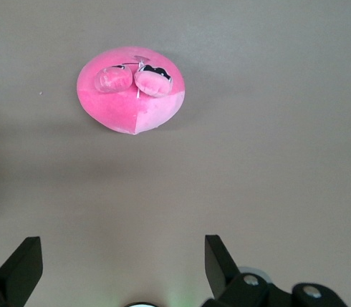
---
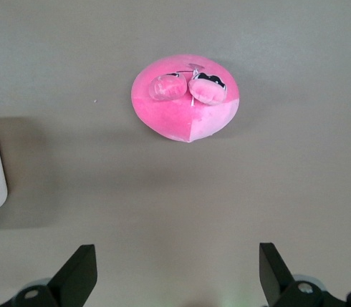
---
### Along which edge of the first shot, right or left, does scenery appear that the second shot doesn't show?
right

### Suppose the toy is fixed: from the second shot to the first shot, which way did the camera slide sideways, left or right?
right

